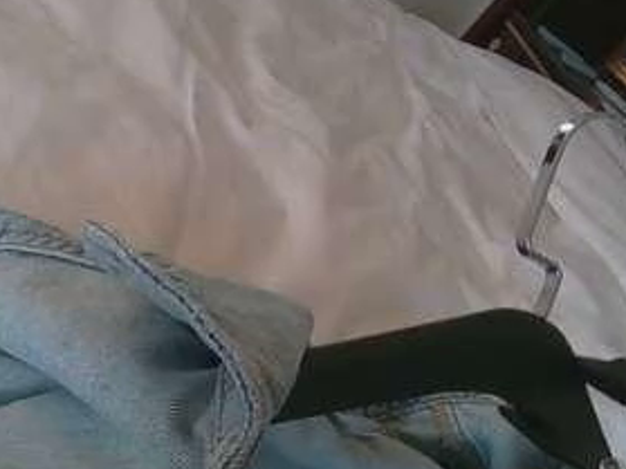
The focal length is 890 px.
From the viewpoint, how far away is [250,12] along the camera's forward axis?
1006 mm

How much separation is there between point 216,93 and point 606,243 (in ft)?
2.000

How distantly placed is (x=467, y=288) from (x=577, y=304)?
0.535 feet

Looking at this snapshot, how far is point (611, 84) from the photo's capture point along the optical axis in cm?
258.9

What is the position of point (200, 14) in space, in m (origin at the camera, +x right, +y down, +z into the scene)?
(-0.111, -0.214, 0.875)

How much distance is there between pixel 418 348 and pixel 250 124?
1.455 feet

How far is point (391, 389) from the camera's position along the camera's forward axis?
0.343 m

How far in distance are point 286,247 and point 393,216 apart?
178mm

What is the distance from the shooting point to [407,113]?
116.2 cm

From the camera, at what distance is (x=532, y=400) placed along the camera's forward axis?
15.75 inches

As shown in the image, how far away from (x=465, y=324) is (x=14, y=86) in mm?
332

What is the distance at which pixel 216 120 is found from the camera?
72.5 centimetres

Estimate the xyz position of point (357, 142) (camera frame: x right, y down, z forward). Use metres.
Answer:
(0.041, -0.090, 0.903)

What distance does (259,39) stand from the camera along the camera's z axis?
0.952 metres

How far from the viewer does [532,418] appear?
1.324ft

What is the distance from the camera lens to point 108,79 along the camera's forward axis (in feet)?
2.106

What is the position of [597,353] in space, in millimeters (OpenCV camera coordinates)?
(263, 113, 871)
